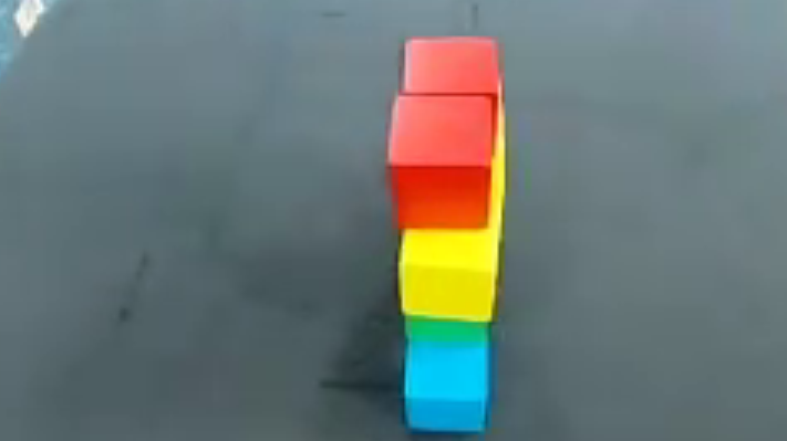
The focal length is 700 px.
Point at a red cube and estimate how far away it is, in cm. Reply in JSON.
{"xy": [436, 130], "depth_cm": 20.4}
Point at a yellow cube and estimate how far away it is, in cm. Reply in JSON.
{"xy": [446, 263], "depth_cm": 21.3}
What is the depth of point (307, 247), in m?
0.334
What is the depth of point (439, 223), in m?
0.212
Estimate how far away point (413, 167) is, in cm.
19.7
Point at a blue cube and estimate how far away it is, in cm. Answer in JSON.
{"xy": [446, 373], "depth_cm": 25.4}
